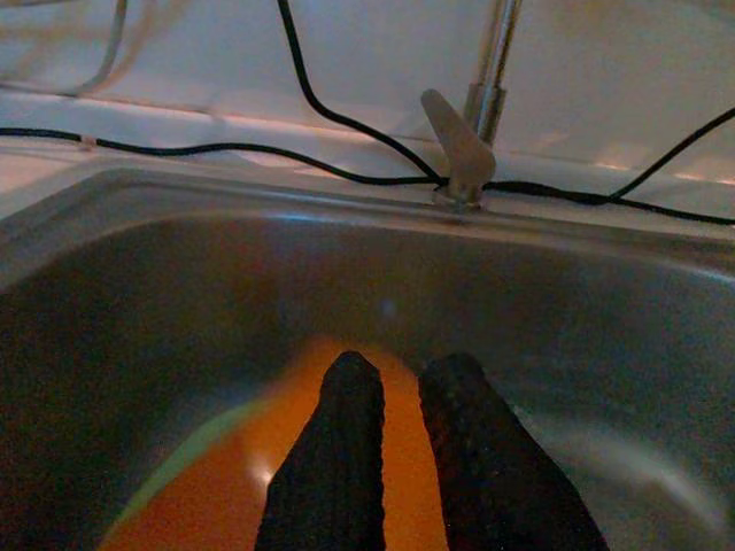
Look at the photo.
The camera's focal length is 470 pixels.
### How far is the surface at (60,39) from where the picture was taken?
34 centimetres

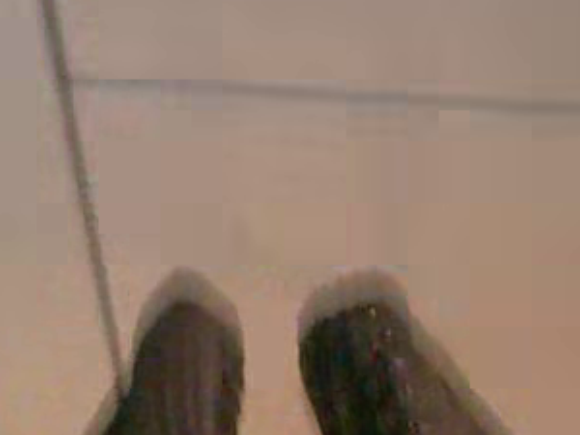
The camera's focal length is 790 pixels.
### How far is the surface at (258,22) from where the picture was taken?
30 centimetres

